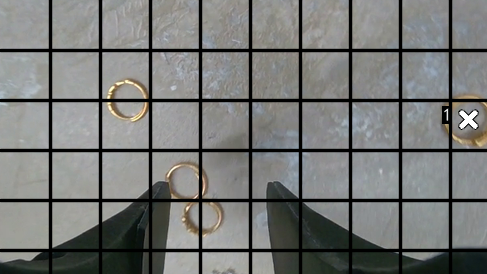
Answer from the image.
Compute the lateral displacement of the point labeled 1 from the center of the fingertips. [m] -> Right by 0.119 metres.
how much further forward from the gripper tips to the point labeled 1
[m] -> ~0.034 metres.
